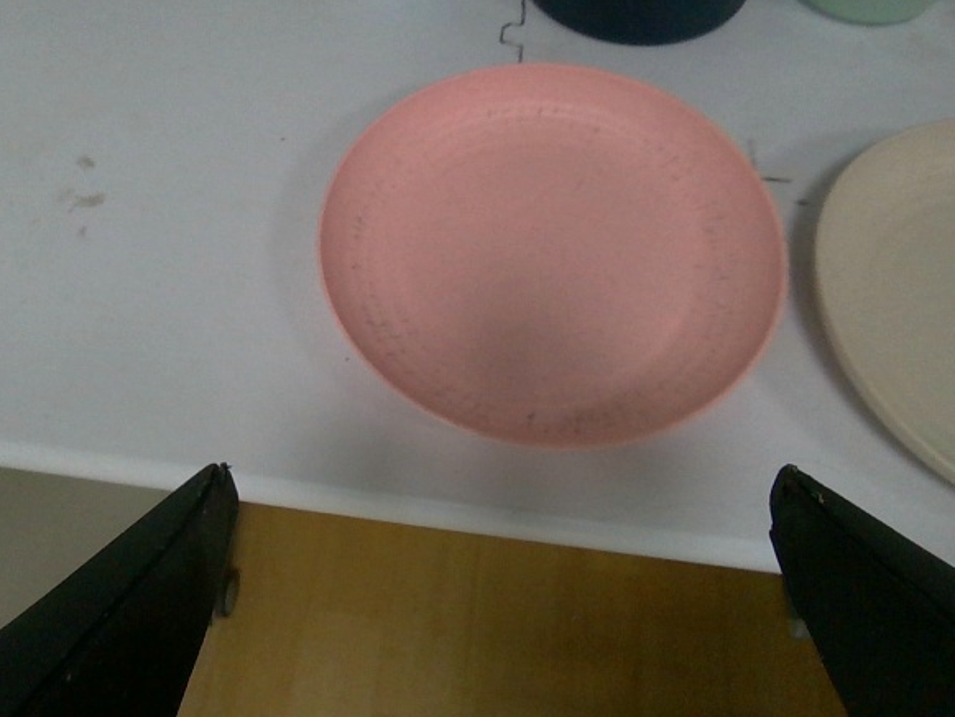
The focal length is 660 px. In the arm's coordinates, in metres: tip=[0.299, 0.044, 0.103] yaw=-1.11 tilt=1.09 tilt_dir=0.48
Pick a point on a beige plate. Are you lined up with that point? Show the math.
Beige plate: pixel (906, 306)
Spot straight below the gripper: (454, 638)
Offset right in the image ≈ 0.221 m
Offset up in the image ≈ 0.146 m
Image right, in the arm's axes = (cos(yaw), sin(yaw)) = (cos(-1.11), sin(-1.11)) = (0.445, -0.896)
Image up, in the arm's axes = (-sin(yaw), cos(yaw)) = (0.896, 0.445)
Move = offset right · image right + offset up · image up = 0.221 · (0.445, -0.896) + 0.146 · (0.896, 0.445) = (0.229, -0.133) m
Goal = tip + move = (0.299, 0.044) + (0.229, -0.133) = (0.528, -0.089) m
Distance to move = √(0.229² + (-0.133)²) = 0.265 m
Lined up (within 0.02 m)? 0.265 ≥ 0.02, so no
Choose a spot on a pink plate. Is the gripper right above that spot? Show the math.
Pink plate: pixel (553, 249)
Spot straight below the gripper: (454, 638)
Offset right in the image ≈ 0.053 m
Offset up in the image ≈ 0.186 m
Image right, in the arm's axes = (cos(yaw), sin(yaw)) = (cos(-1.11), sin(-1.11)) = (0.445, -0.896)
Image up, in the arm's axes = (-sin(yaw), cos(yaw)) = (0.896, 0.445)
Move = offset right · image right + offset up · image up = 0.053 · (0.445, -0.896) + 0.186 · (0.896, 0.445) = (0.190, 0.035) m
Goal = tip + move = (0.299, 0.044) + (0.190, 0.035) = (0.489, 0.079) m
Distance to move = √(0.190² + 0.035²) = 0.193 m
Lined up (within 0.02 m)? 0.193 ≥ 0.02, so no
